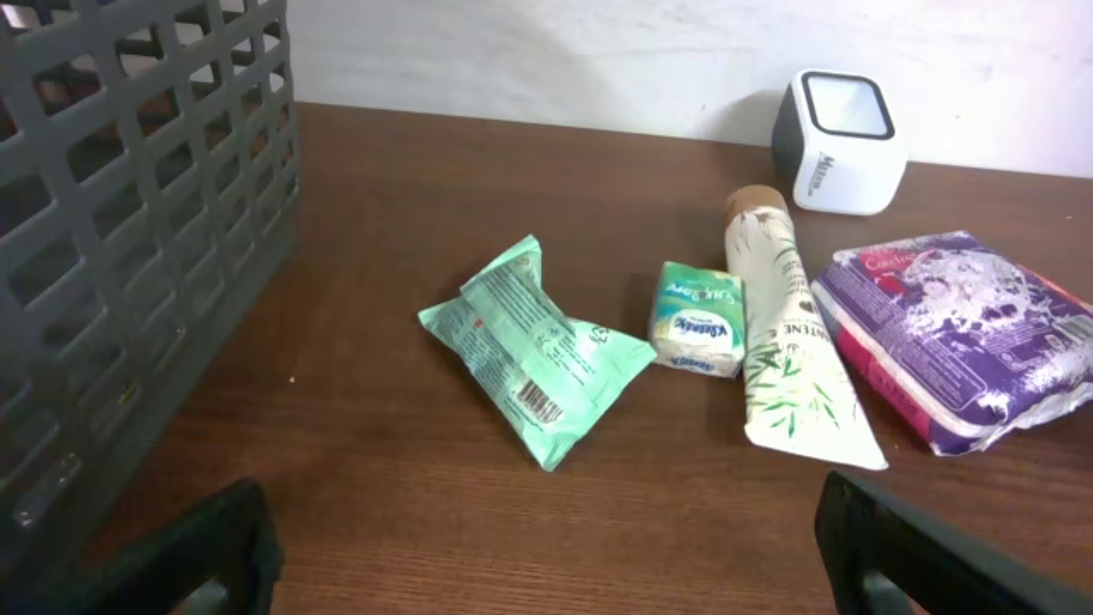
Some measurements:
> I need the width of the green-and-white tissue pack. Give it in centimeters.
5.3
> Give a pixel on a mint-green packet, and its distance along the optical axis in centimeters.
column 533, row 349, 27.9 centimetres
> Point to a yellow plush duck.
Not in frame
